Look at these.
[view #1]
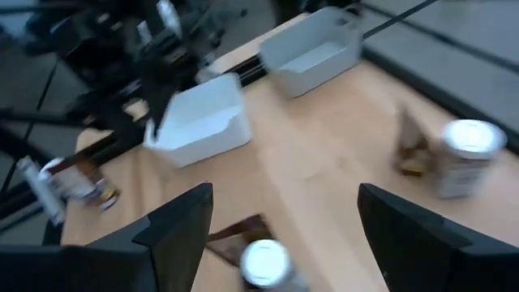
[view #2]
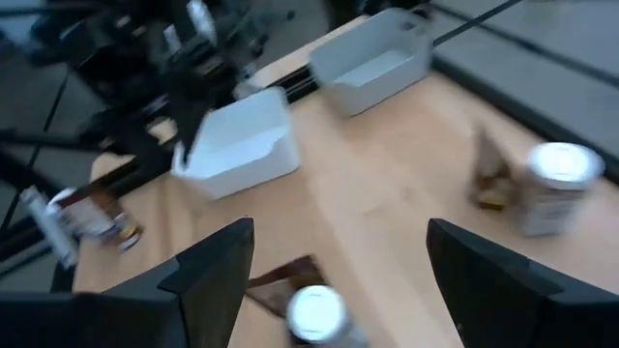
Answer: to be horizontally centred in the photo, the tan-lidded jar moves left.
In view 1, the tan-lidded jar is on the right.
